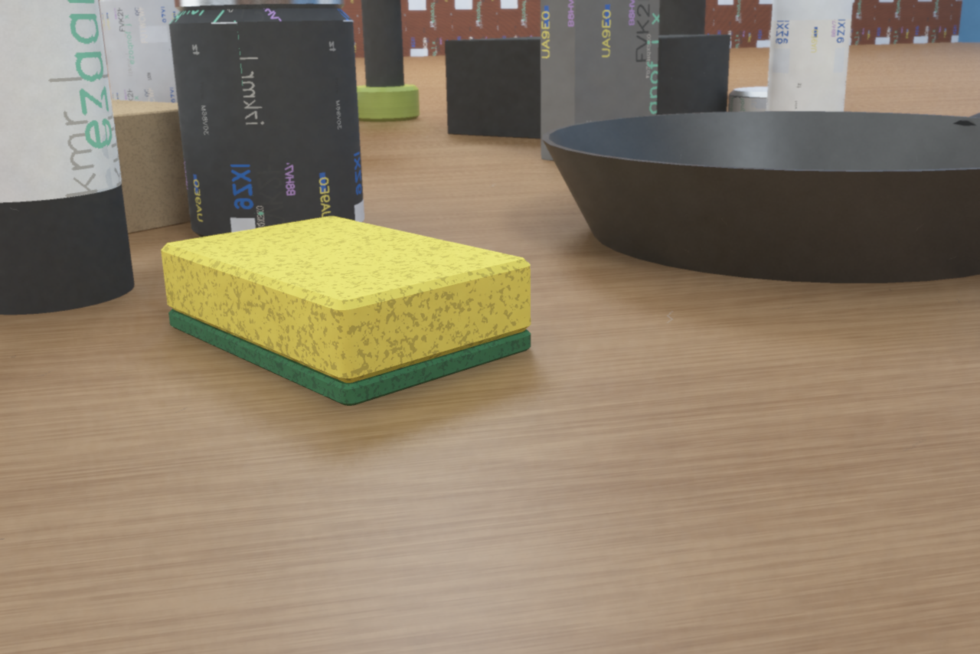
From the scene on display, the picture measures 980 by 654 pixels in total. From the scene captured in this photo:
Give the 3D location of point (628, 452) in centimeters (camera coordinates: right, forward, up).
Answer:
(3.2, 22.6, -2.9)

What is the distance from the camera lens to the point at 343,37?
436mm

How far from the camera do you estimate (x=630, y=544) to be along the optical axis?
0.612ft

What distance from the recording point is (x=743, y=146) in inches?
21.71

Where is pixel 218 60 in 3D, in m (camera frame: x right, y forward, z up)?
(-0.114, 0.415, 0.112)

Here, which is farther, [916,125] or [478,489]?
[916,125]

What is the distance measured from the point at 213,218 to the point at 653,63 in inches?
15.80

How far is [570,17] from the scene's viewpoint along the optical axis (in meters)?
0.669

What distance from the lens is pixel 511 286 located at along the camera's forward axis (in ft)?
0.942

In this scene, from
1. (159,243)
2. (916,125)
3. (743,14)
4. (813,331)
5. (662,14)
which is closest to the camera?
(813,331)

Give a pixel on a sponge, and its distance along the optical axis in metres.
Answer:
(349, 304), 0.250 metres

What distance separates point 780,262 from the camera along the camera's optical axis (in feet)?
1.201

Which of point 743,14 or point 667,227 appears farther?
point 743,14

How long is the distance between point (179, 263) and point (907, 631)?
237 mm

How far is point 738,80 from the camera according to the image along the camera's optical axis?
1.642 meters

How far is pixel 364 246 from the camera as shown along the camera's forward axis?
1.020 feet

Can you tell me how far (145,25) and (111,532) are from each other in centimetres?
84.3

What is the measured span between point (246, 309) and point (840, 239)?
0.209 metres
